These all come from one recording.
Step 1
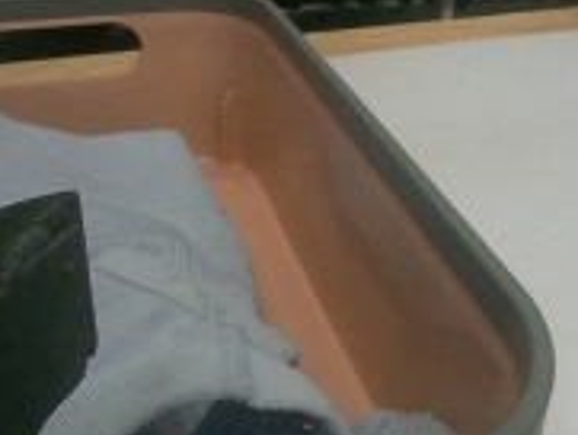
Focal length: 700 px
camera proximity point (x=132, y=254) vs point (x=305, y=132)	point (x=132, y=254)
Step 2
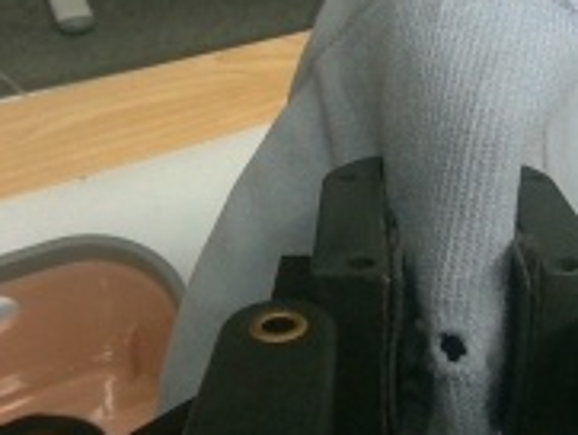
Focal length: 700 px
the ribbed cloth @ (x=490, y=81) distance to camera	9.2 centimetres
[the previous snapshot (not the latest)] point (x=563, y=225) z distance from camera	31.6 centimetres
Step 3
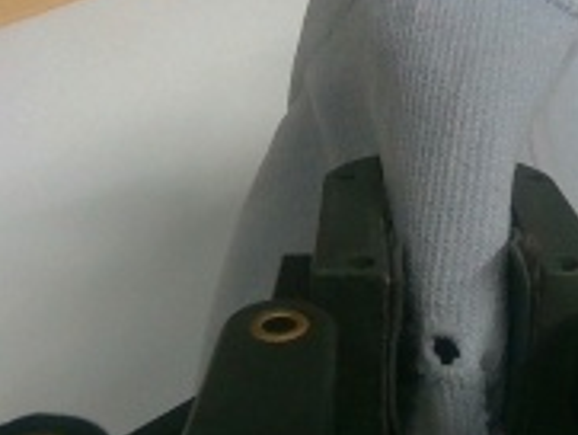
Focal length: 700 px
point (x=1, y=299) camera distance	26.6 centimetres
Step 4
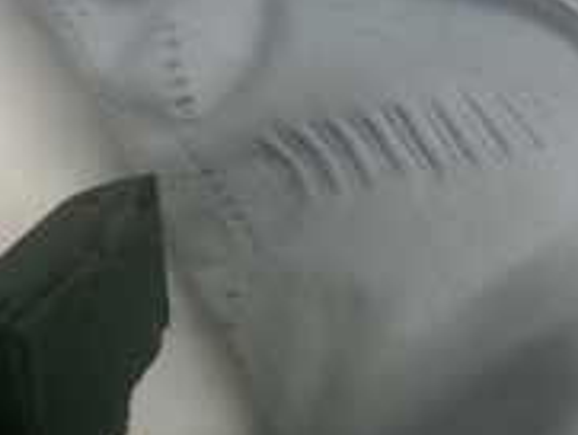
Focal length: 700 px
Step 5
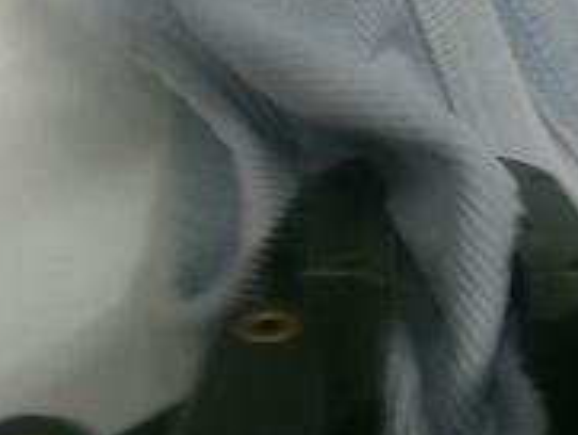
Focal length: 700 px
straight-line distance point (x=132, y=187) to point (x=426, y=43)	4.8 centimetres
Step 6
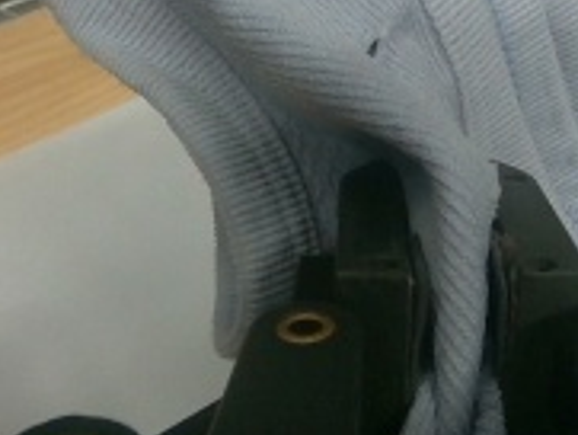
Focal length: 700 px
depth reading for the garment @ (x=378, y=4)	10.5 centimetres
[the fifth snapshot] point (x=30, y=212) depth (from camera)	10.9 centimetres
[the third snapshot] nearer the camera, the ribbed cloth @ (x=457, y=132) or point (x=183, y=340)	the ribbed cloth @ (x=457, y=132)
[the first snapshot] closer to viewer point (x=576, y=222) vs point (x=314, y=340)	point (x=314, y=340)
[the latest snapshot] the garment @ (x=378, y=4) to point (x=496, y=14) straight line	3.1 centimetres
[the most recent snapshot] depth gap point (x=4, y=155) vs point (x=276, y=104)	22.5 centimetres
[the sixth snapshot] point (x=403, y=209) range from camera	9.3 centimetres
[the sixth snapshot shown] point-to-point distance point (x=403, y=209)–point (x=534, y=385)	2.8 centimetres
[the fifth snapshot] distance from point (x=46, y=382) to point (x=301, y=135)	5.0 centimetres
